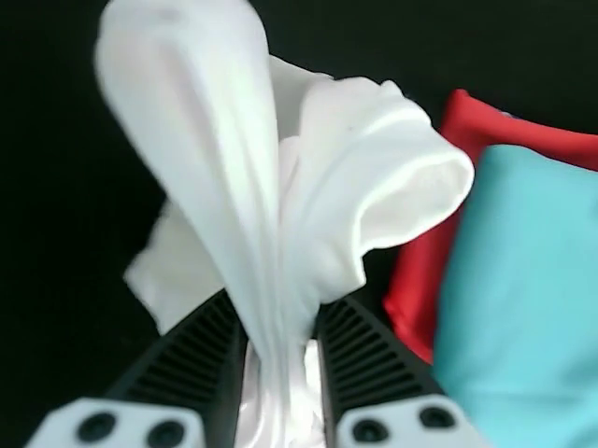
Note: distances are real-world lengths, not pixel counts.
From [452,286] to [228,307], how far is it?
0.117 metres

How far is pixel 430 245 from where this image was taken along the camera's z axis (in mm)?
208

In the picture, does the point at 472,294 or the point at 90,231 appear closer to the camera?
the point at 472,294

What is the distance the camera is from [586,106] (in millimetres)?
261

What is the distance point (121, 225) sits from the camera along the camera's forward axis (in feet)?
0.850

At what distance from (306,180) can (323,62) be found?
16.7 cm

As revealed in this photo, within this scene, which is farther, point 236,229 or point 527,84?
point 527,84

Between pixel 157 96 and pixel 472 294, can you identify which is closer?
pixel 157 96

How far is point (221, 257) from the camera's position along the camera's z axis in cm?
11.3

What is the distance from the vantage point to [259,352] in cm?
11.5

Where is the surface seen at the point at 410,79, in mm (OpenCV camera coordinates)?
(72, -84, 262)

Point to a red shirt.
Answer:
(455, 137)

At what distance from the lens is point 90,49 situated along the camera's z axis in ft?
0.863

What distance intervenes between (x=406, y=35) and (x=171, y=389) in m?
0.249

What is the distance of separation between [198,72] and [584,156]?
0.713ft

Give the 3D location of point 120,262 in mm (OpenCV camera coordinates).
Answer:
(-106, 28, 259)

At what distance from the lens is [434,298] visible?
8.07 inches

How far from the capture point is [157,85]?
10.9 cm
